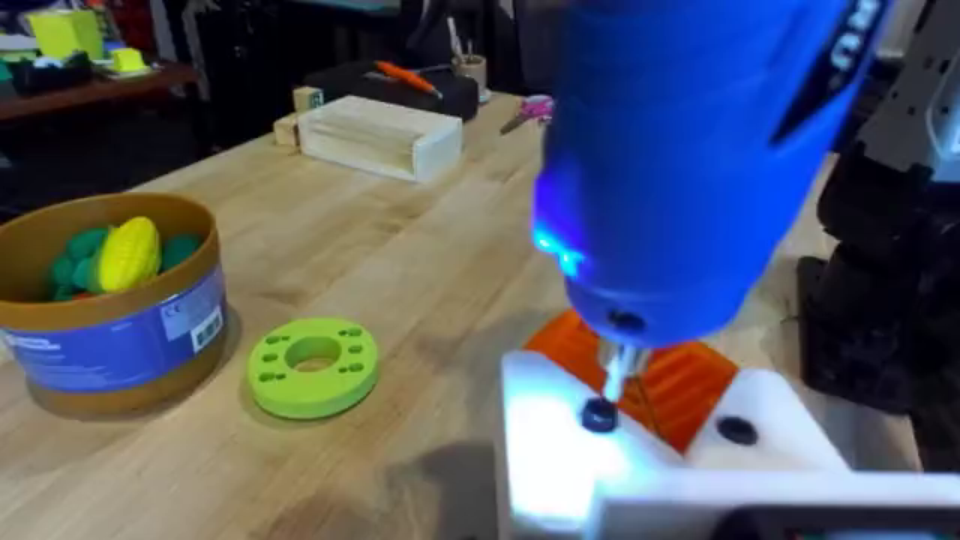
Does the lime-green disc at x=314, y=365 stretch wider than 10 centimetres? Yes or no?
No.
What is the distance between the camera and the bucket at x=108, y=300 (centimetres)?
29.9 centimetres.
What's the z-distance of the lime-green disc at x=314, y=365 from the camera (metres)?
0.395 metres.
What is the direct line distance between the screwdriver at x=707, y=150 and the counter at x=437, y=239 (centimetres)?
47.5 centimetres.
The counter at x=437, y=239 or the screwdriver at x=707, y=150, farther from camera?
The counter.
